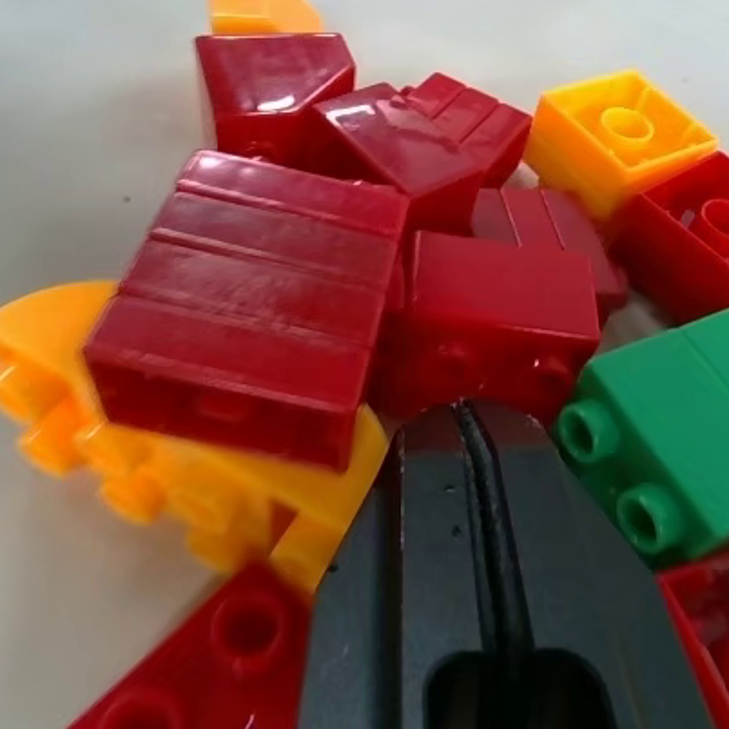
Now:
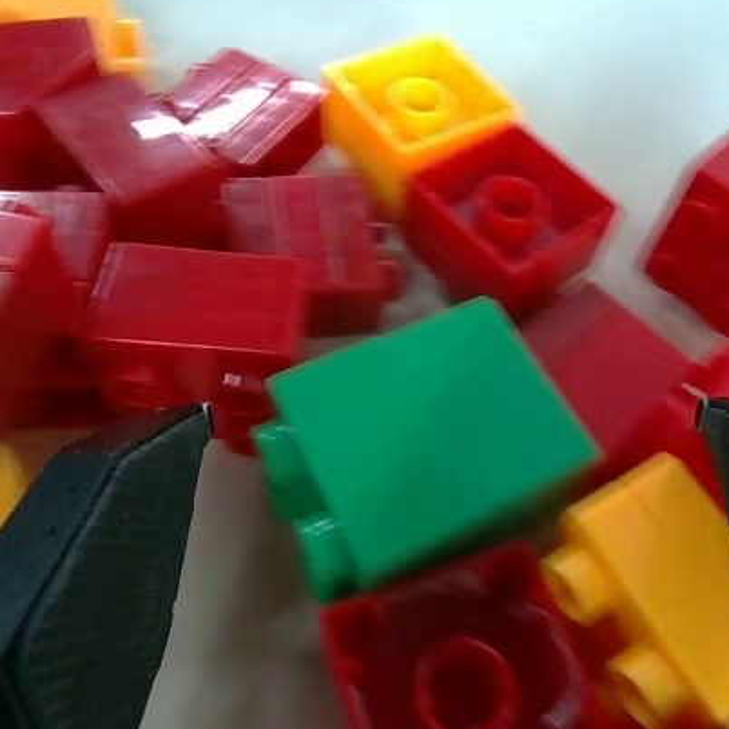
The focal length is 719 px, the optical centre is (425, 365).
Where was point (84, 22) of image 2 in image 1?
[340, 39]
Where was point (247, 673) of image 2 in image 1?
hidden
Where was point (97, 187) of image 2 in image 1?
[378, 182]
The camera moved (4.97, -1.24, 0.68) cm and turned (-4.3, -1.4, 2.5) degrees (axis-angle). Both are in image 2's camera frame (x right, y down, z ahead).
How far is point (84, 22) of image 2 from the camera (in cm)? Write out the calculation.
In image 1: (340, 39)
Lens distortion: small
With the camera's turn undone = (340, 39) rotated by (4.3, 1.4, -2.5) degrees = (339, -24)
Disparity in x = 339 - 84 = 255 px
Pixels from centre = 339 - 425 = -86 px
Depth = (focal length × move right - pixels from centre × move ahead) / disparity = (719 × 4.97 - (-86) × 0.68) / 255 = (3573.43 - (-58.48)) / 255 = 3631.91 / 255 = 14.2 cm
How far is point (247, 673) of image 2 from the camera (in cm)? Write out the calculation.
In image 1: hidden, so can't triangulate
Depth ≈ 10.8 cm
